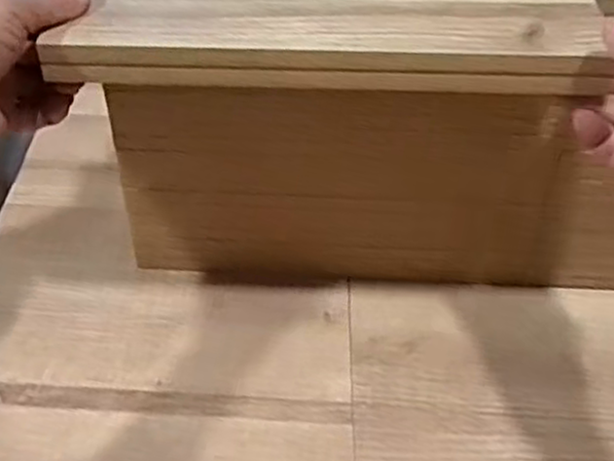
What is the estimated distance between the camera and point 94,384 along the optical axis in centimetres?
52.2

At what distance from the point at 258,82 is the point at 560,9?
17.5cm

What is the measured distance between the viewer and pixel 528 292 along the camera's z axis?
585 millimetres

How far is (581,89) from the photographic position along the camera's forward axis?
40.1 centimetres

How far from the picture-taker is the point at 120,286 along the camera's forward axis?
0.597m

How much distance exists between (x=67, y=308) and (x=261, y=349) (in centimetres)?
15.5

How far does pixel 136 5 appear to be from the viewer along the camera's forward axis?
416mm

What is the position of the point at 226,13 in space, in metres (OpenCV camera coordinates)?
(-0.045, -0.121, 0.409)

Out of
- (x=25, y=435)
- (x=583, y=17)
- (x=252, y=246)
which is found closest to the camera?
(x=583, y=17)

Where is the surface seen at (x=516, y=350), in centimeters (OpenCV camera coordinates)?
(14.8, 8.5, 54.9)

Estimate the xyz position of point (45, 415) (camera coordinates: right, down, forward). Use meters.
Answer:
(-0.178, 0.126, 0.502)

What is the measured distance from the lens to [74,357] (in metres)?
0.536

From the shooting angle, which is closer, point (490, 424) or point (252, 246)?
point (490, 424)

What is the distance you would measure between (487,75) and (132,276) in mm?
338

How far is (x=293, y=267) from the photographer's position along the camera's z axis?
0.602 meters

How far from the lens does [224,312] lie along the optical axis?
0.579 m

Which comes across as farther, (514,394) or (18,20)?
(514,394)

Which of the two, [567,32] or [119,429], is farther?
[119,429]

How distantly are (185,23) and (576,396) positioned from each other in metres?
0.356

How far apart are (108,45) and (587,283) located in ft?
1.288

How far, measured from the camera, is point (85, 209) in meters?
0.652

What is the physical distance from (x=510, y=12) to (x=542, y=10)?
18mm

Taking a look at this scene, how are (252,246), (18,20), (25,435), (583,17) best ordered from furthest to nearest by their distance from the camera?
(252,246) > (25,435) > (583,17) > (18,20)
